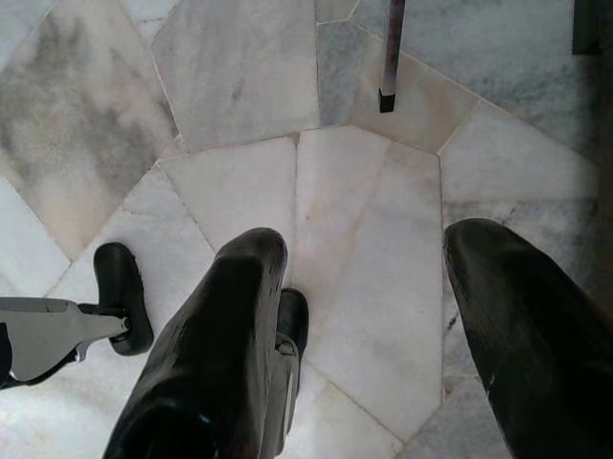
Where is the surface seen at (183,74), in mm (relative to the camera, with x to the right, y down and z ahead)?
(-210, -256, 655)

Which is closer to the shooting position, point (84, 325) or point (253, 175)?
point (84, 325)

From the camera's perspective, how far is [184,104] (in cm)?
65.6

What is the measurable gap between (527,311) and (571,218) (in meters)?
0.684

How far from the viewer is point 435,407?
25.30 inches

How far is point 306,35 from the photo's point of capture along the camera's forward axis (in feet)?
2.105

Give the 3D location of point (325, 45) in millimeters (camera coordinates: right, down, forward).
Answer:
(31, -298, 640)

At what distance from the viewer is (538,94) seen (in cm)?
62.6

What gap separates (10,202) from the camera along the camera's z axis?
676 millimetres

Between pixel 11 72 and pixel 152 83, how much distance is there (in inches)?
9.91

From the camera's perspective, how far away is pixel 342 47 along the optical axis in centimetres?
63.9

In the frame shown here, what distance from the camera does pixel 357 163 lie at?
2.104ft

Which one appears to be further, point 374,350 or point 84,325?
point 374,350

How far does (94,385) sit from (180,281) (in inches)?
9.65

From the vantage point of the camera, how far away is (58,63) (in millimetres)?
666

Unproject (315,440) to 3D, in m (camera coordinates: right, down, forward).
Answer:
(0.015, 0.371, 0.659)

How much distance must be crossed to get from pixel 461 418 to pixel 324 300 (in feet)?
0.985

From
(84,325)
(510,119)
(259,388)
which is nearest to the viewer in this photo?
(259,388)

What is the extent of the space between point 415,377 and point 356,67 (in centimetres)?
52.5

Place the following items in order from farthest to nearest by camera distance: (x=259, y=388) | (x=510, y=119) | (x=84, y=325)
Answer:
(x=510, y=119), (x=84, y=325), (x=259, y=388)

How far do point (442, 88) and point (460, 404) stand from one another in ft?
1.720

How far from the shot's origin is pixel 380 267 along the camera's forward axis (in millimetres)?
643

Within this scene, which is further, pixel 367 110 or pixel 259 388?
pixel 367 110
